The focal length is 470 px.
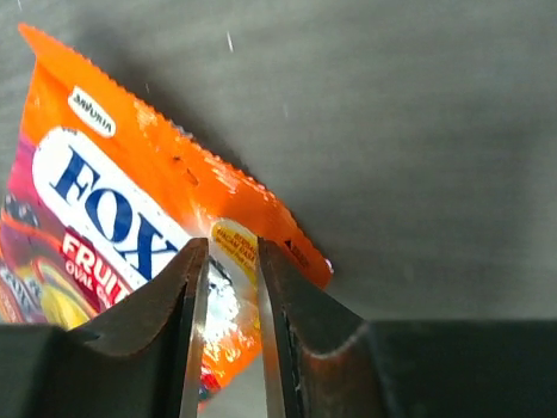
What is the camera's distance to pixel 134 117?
14.8 cm

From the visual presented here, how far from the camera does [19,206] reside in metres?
0.190

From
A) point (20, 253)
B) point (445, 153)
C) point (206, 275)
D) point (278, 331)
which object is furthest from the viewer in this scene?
point (20, 253)

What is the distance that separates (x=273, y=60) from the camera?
132 millimetres

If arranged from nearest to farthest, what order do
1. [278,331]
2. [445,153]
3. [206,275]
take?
1. [278,331]
2. [445,153]
3. [206,275]

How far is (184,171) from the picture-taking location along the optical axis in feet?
0.476

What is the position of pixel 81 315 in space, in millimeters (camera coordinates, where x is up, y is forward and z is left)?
(-45, 190, 82)

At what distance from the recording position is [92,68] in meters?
0.150

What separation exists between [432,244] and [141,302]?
0.072 meters

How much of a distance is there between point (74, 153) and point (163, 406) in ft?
0.384

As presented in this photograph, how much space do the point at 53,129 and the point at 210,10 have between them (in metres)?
0.074

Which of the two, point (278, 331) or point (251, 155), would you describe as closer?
point (278, 331)

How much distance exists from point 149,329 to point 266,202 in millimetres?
71

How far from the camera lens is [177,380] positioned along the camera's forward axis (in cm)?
8.7

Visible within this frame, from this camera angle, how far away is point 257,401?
177mm

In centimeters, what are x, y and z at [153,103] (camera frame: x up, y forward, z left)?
(3.8, 16.6, 4.6)

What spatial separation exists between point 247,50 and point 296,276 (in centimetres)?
6.9

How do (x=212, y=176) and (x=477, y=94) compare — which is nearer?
(x=477, y=94)

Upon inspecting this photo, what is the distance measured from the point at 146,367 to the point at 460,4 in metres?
0.094

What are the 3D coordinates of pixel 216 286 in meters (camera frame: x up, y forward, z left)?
(-0.025, 0.150, 0.020)

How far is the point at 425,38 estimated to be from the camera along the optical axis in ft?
0.351

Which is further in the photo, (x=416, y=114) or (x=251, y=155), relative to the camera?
(x=251, y=155)

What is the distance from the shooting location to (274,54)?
0.131m
